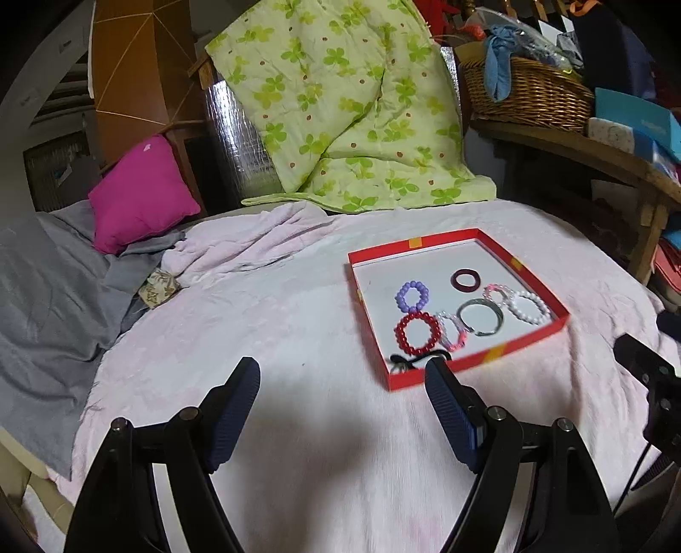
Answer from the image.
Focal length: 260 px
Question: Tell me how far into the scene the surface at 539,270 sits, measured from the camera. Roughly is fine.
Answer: 37 centimeters

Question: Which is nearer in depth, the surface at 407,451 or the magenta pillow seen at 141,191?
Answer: the surface at 407,451

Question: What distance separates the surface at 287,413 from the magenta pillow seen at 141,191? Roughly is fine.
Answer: 78 centimeters

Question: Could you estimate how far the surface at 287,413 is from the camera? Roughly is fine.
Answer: 27 centimeters

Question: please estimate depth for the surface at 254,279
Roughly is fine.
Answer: 53 centimeters

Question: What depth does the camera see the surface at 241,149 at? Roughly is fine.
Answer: 91 centimeters

